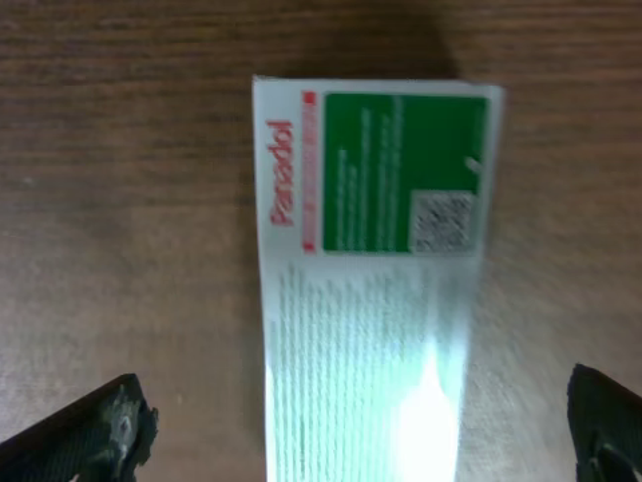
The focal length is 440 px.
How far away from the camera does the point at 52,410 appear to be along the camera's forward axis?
14.1 cm

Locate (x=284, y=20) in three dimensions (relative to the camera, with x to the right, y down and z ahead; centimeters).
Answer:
(-0.9, -5.5, 10.9)

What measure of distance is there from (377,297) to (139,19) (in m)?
0.091

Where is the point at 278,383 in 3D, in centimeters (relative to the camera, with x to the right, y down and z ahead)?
(-1.0, 3.5, 10.8)

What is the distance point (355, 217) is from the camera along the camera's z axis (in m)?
0.093

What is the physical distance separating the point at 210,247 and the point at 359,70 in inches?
2.48

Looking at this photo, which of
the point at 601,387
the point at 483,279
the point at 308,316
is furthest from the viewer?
the point at 483,279

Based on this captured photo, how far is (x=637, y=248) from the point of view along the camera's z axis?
0.122 m

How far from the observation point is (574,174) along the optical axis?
0.384 ft

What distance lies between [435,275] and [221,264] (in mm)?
62

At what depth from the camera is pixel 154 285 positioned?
5.06 inches

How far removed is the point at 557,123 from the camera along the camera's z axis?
11.4 cm

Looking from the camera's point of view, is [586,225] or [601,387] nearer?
[601,387]

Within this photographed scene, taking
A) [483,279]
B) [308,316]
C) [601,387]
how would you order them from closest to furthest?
1. [601,387]
2. [308,316]
3. [483,279]

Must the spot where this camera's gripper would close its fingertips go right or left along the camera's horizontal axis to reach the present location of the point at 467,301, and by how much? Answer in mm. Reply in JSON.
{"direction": "right", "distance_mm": 30}

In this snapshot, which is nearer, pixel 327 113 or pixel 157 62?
pixel 327 113

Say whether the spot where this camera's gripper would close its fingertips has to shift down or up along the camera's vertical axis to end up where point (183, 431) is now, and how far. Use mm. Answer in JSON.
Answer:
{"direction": "down", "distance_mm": 27}

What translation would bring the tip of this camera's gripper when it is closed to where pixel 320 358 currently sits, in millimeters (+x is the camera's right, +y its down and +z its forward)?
(-4, -6, 10)

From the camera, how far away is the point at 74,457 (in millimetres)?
76

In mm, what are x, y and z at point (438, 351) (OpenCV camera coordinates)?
(28, 27, 103)

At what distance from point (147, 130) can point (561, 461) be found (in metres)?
0.165

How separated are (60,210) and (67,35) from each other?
46mm

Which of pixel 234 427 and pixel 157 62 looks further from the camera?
pixel 234 427

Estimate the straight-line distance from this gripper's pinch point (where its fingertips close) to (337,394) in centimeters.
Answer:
1.4

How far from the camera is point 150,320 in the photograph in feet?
0.432

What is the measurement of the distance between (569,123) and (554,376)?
0.077 metres

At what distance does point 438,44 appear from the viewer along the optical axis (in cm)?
10.9
